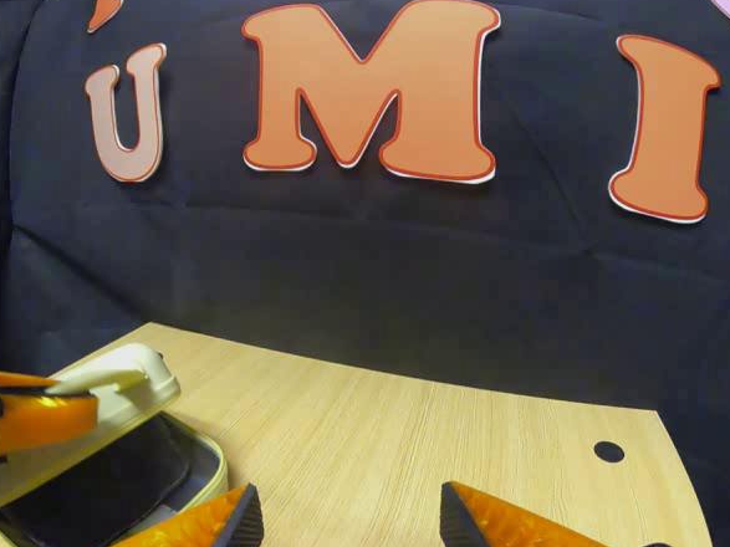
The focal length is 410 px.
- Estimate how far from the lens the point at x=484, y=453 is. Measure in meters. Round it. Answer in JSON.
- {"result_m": 0.48}
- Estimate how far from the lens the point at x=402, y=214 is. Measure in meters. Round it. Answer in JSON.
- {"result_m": 0.56}
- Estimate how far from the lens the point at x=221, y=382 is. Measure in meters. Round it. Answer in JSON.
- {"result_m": 0.62}
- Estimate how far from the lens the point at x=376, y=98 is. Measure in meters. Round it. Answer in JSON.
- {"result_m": 0.49}
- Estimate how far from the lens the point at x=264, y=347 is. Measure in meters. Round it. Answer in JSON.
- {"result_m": 0.74}
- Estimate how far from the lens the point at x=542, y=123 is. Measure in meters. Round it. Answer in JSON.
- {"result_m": 0.45}
